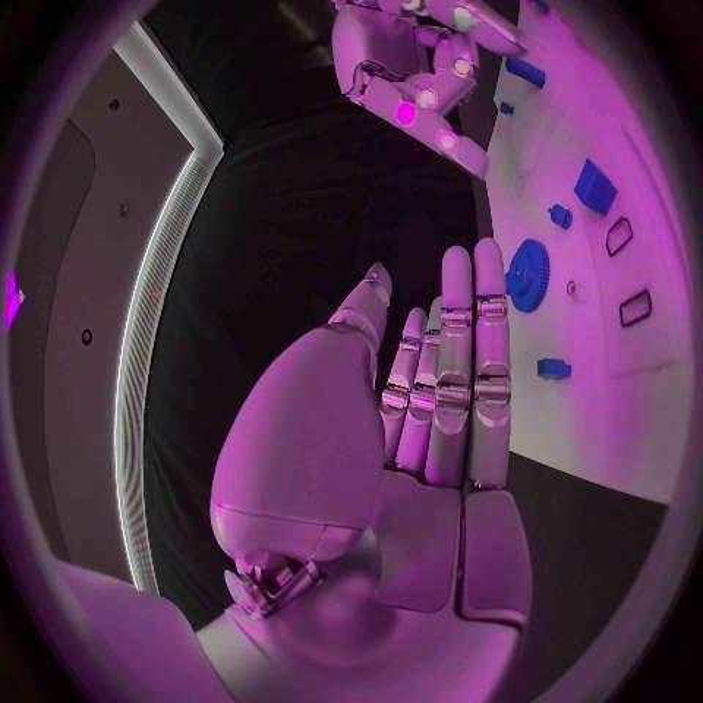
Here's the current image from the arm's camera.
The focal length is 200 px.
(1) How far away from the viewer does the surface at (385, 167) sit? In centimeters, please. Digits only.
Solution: 68
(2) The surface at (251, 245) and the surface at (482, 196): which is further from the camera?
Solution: surface at (251, 245)
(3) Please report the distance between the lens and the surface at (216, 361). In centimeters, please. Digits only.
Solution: 72
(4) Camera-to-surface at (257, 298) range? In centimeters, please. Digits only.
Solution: 71
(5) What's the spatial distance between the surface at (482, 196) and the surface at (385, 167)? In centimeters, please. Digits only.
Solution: 56
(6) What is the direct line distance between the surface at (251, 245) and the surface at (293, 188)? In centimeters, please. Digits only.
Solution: 28
